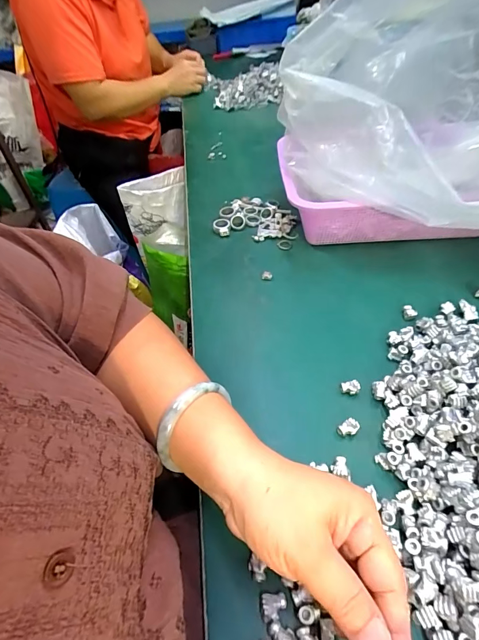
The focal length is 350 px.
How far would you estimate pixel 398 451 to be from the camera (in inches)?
11.27

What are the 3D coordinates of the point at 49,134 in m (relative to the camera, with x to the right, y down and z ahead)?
(-0.869, -0.845, 1.610)

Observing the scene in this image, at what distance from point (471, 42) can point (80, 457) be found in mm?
755

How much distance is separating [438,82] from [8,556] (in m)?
0.84

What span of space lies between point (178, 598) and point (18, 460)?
0.400ft

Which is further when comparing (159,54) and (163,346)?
(159,54)

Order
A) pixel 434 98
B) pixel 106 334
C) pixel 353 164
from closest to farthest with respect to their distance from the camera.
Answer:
pixel 106 334 < pixel 353 164 < pixel 434 98

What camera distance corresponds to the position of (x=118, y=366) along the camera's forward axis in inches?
10.59

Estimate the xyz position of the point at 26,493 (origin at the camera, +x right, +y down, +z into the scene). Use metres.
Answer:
(-0.092, 0.075, 0.153)

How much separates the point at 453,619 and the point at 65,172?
1384 millimetres

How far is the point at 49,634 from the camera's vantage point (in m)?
0.14

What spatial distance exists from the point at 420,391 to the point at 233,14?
1.56 meters

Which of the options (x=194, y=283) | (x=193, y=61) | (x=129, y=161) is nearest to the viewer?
(x=194, y=283)

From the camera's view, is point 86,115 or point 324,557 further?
point 86,115

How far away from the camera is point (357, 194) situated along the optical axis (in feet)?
1.36

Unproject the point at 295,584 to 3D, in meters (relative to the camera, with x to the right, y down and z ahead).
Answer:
(0.038, 0.179, 0.239)

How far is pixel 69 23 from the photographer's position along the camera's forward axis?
2.468 feet

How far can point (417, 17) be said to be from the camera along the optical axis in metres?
0.47

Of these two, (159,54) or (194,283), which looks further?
(159,54)

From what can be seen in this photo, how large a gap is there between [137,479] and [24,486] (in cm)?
6.4

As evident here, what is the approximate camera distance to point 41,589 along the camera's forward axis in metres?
0.15

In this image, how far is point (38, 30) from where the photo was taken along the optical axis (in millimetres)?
736

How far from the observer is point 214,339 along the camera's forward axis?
409 millimetres
